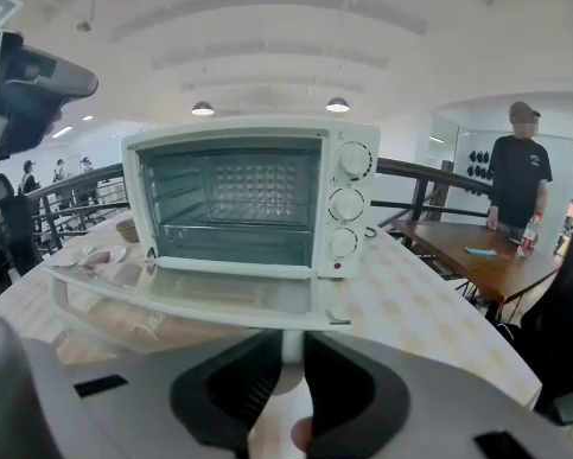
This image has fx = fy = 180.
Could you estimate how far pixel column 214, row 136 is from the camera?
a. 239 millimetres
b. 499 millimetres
a.
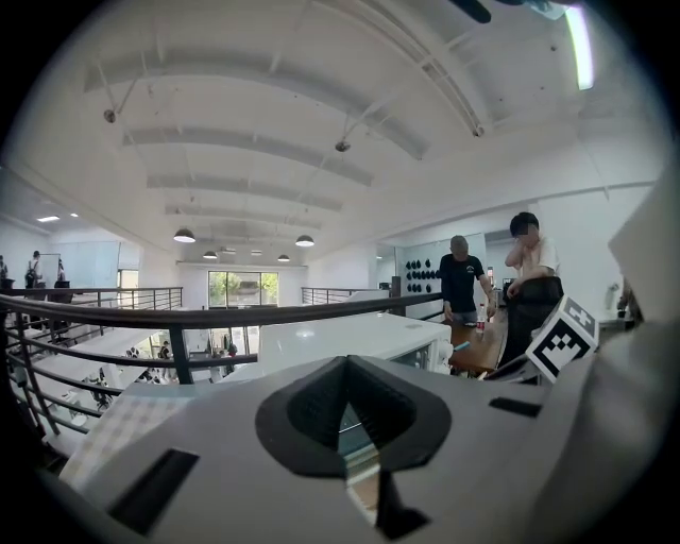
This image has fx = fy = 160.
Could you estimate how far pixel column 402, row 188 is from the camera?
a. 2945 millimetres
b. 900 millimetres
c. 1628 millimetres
a.
